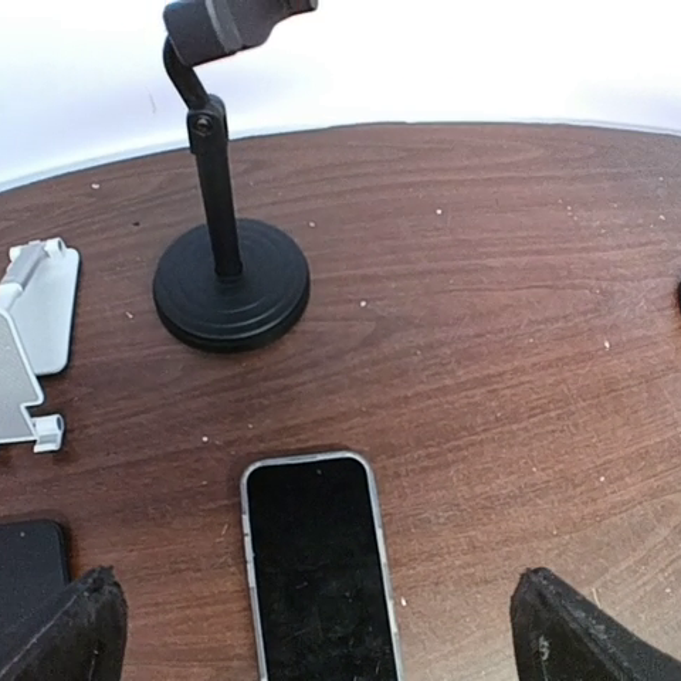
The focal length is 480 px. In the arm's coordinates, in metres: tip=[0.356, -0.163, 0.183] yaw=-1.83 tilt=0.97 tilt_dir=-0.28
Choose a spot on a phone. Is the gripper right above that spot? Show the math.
Phone: pixel (317, 556)
Spot straight below the gripper: (307, 608)
Gap right in the image ≈ 0.006 m
Gap up in the image ≈ 0.028 m
Image right, in the arm's axes = (cos(yaw), sin(yaw)) = (cos(-1.83), sin(-1.83)) = (-0.256, -0.967)
Image up, in the arm's axes = (-sin(yaw), cos(yaw)) = (0.967, -0.256)
Move = gap right * image right + gap up * image up = 0.006 * (-0.256, -0.967) + 0.028 * (0.967, -0.256) = (0.026, -0.013) m
New position = tip + move = (0.356, -0.163) + (0.026, -0.013) = (0.382, -0.176) m
Length of the move = sqrt(0.026^2 + (-0.013)^2) = 0.029 m
Lined up (within 0.02 m)? 0.029 >= 0.02, so no
